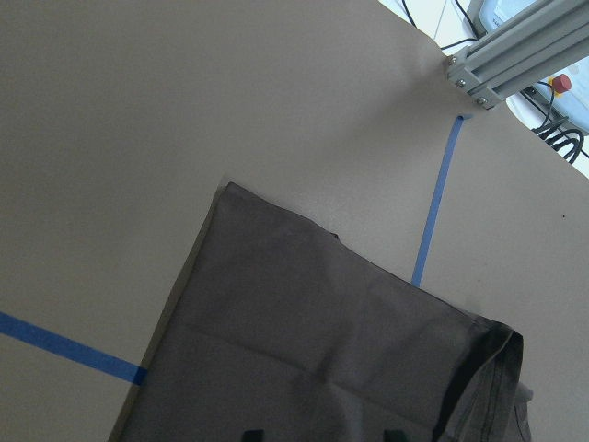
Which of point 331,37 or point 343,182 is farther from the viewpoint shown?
point 331,37

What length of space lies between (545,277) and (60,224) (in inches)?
18.58

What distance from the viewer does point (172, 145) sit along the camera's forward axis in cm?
30.5

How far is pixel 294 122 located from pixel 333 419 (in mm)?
236

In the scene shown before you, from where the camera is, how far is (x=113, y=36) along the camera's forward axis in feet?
0.99

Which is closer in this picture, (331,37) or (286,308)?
(286,308)

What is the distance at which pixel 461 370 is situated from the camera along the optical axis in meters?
0.39

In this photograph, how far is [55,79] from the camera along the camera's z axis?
10.91 inches

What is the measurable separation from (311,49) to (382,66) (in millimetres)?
80

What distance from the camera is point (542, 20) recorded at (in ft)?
1.20

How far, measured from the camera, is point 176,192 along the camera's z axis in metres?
0.30

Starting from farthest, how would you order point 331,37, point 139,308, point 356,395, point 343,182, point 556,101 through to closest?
point 556,101
point 331,37
point 343,182
point 356,395
point 139,308

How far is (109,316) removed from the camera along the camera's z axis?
264mm

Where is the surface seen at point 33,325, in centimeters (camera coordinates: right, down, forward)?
(-15.0, 5.8, 24.4)

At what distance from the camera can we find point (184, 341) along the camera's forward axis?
279 mm

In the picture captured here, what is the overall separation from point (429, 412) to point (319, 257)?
0.16m

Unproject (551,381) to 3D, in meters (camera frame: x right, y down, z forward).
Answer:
(0.267, 0.164, 0.442)

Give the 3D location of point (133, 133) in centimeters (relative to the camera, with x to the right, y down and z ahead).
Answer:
(-11.0, -6.1, 29.4)

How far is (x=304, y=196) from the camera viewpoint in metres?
0.35

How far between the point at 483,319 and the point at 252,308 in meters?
0.24

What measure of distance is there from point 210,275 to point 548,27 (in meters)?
0.35

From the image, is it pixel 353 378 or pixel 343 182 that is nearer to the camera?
pixel 353 378

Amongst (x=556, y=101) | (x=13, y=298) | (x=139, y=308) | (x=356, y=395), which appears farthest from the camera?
(x=556, y=101)
